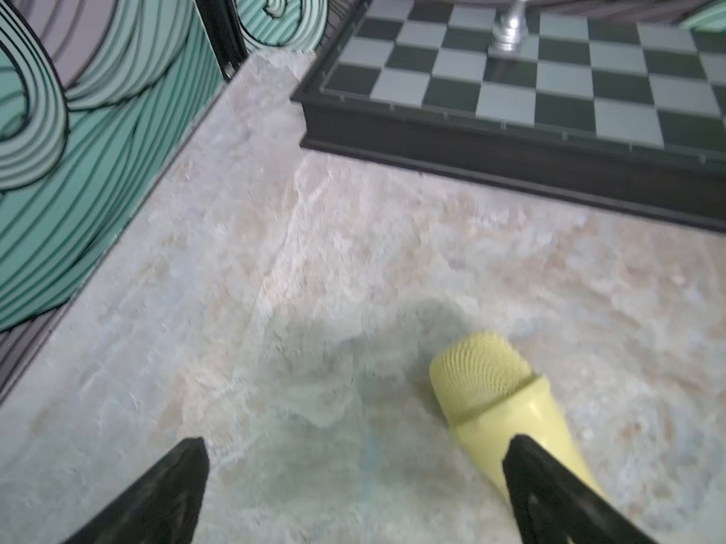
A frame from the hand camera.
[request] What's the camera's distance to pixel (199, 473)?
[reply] 89 mm
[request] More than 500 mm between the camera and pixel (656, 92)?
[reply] no
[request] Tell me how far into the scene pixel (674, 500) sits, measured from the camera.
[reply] 146 mm
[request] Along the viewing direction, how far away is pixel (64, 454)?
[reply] 158 mm
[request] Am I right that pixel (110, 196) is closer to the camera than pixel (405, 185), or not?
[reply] no
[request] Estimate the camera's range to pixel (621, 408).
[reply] 166 mm
